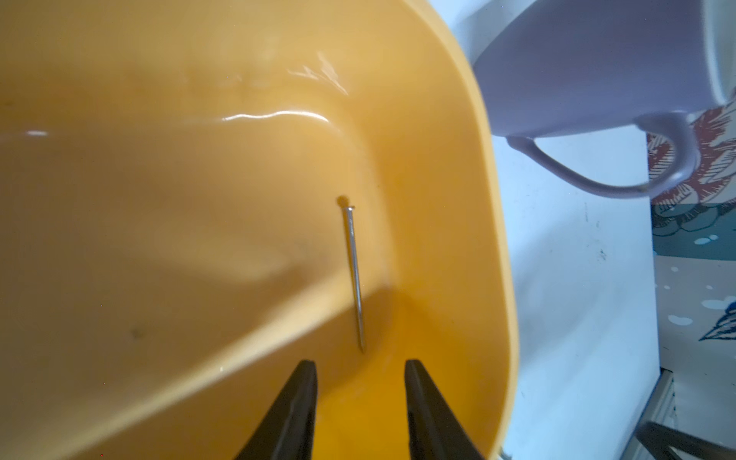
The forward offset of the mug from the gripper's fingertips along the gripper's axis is 7.8 cm.
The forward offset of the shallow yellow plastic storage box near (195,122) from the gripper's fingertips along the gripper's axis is 4.0 cm.
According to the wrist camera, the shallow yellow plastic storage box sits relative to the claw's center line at 7.7 cm up.
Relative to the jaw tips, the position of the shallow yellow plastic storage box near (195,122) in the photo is higher.
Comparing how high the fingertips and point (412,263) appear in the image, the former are lower.
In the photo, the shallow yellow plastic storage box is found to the left of the gripper.
